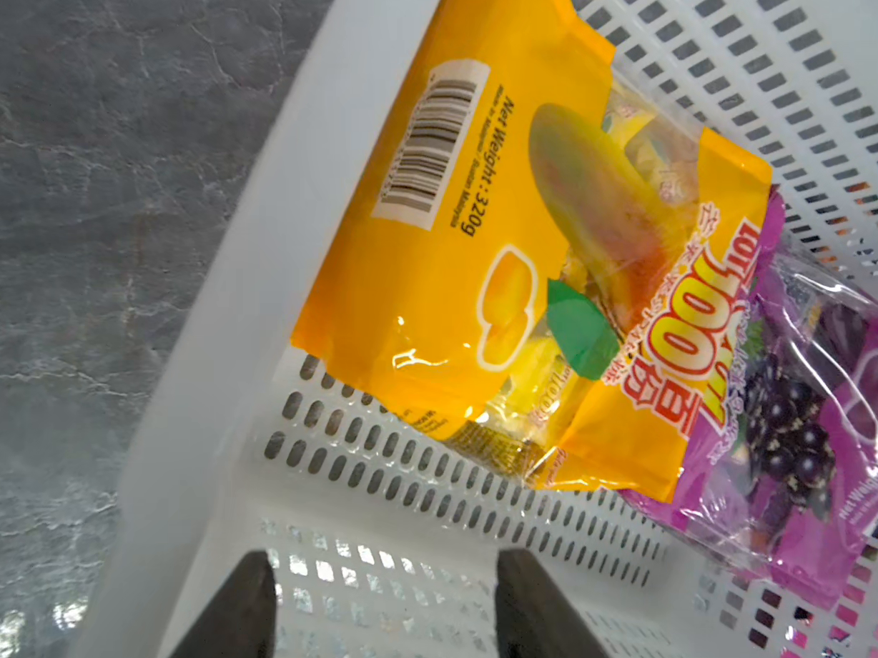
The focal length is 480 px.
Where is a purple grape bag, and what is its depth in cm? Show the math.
Location: (843, 381)
Endpoints: (718, 555), (862, 293)
Size in pixels = sqrt((862 - 718)**2 + (555 - 293)**2) = 299 px
True size ~ 11.9 cm
Distance = focal length * true size / size in pixels = 480 * 11.9 / 299 = 19.1 cm
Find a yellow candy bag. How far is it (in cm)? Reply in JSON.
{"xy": [543, 211], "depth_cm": 14.8}
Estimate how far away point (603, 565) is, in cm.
26.9
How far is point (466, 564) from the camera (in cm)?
22.7
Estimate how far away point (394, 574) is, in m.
0.19
